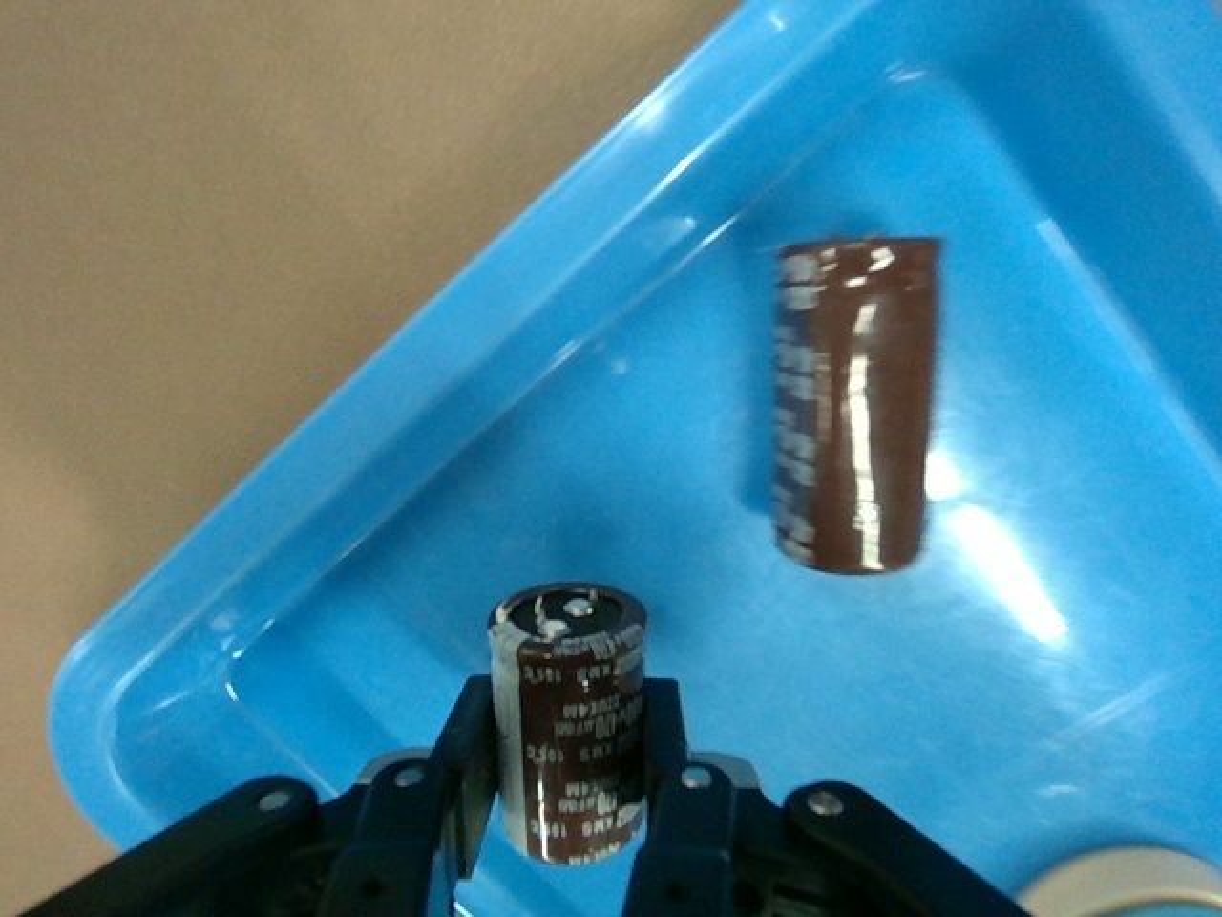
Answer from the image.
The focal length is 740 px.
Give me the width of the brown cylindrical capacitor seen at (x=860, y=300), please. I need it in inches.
1
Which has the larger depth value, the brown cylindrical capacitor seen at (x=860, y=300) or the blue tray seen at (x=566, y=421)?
blue tray
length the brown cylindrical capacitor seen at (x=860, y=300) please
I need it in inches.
2
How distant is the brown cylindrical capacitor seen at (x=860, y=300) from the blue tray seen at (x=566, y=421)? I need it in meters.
0.07
